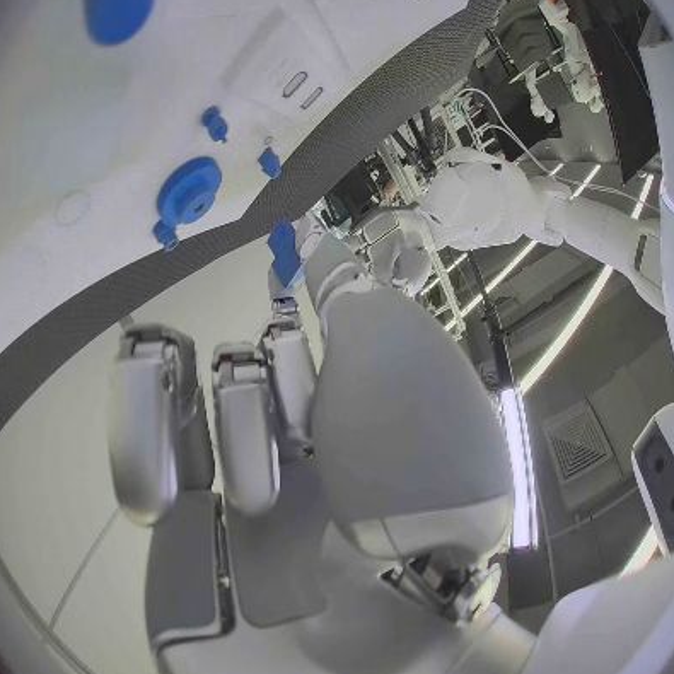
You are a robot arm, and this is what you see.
<question>Say whether the surface at (231, 197) is located less than 0.5 metres from the camera that shot this.</question>
<answer>yep</answer>
<question>If you measured straight from the surface at (200, 166) to the surface at (406, 111) with a ruler, what would you get?</question>
<answer>The direct distance between the surface at (200, 166) and the surface at (406, 111) works out to 0.491 metres.</answer>
<question>How far into the scene is the surface at (546, 405), counting from the camera?</question>
<answer>The surface at (546, 405) lies at roughly 1.827 metres from the camera.</answer>
<question>For the surface at (296, 157) and the surface at (406, 111), whose distance to the camera is larger?</question>
<answer>As for the surface at (296, 157) and the surface at (406, 111), the farther away is the surface at (406, 111).</answer>
